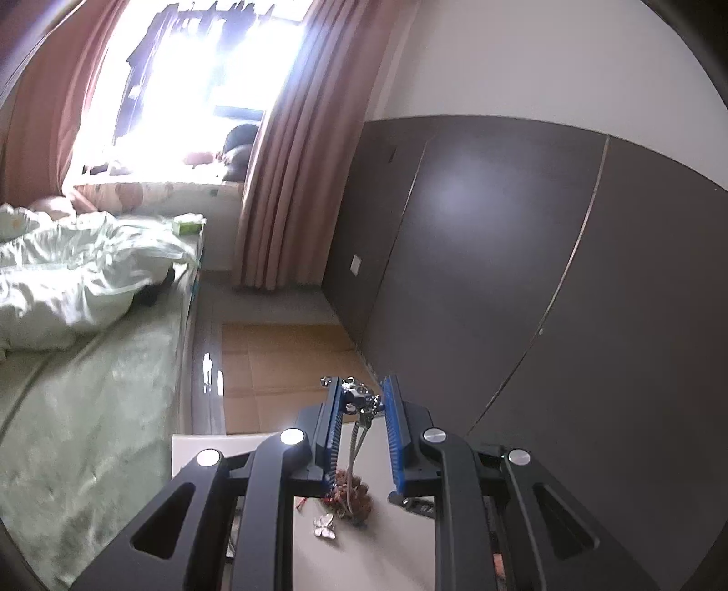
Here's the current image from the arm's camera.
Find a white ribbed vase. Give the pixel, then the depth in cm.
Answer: I'd need a view that shows the white ribbed vase, and this one doesn't.
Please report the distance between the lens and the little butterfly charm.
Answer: ~30.7 centimetres.
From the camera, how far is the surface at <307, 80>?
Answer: ~109.6 centimetres.
